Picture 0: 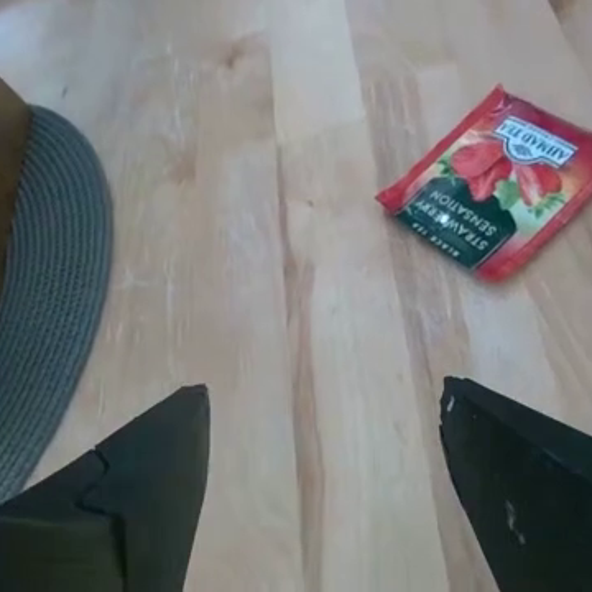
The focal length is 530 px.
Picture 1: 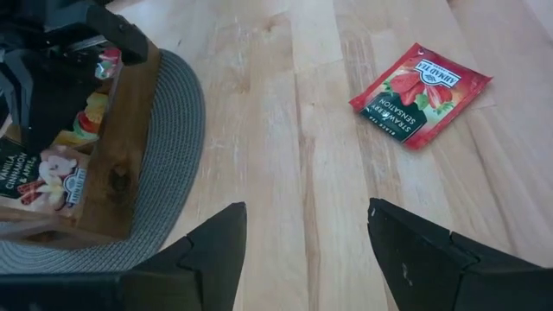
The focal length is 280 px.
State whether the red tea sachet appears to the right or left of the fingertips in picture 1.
Right.

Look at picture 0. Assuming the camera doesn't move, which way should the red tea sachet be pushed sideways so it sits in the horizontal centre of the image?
Left.

